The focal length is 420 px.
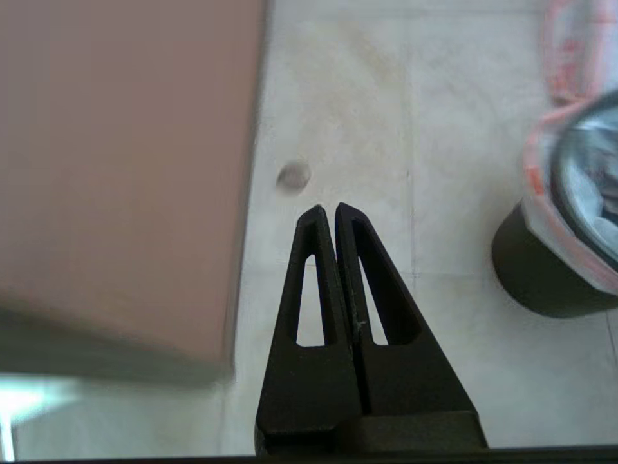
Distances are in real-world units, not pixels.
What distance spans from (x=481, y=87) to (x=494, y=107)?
55 mm

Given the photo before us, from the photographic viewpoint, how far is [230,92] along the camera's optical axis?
0.68 metres

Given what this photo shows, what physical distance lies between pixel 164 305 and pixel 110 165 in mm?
161

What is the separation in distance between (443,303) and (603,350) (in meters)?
0.26

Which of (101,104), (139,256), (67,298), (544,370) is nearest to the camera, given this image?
(67,298)

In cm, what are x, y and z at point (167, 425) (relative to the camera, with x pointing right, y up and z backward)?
(-22.8, -30.9, -65.5)

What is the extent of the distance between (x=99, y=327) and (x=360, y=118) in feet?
2.22

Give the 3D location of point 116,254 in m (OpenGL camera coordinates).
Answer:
(-0.154, -0.018, -0.328)

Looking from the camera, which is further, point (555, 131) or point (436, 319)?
point (436, 319)

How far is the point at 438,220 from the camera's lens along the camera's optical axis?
2.487 ft

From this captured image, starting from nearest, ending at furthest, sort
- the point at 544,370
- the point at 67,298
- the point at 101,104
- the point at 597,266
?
1. the point at 67,298
2. the point at 101,104
3. the point at 597,266
4. the point at 544,370

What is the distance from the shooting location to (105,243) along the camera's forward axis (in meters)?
0.31

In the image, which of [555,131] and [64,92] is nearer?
[64,92]

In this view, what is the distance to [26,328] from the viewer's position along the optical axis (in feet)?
0.80

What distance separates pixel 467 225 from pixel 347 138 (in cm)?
28.2

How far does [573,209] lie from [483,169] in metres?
0.36

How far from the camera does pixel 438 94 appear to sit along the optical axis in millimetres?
867

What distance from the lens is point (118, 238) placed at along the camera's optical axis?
333mm

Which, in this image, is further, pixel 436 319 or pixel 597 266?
pixel 436 319

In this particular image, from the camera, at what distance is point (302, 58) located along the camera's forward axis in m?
0.92

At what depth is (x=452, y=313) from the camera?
0.69 meters

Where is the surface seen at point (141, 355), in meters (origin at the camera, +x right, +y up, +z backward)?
(-0.152, -0.112, -0.373)

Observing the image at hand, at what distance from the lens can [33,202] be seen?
24.1 centimetres
